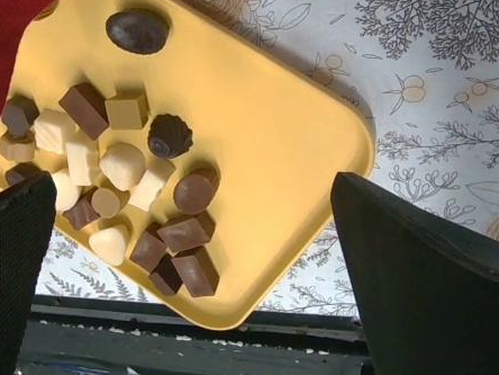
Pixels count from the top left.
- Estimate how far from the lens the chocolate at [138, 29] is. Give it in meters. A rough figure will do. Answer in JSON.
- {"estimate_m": 0.27}
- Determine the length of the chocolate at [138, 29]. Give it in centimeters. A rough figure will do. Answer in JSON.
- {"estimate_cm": 4}
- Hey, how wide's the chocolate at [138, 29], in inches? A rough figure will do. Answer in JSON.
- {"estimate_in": 1}
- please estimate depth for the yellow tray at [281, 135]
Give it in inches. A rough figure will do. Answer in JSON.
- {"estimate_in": 11}
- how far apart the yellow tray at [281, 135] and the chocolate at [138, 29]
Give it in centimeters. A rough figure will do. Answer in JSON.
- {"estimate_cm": 10}
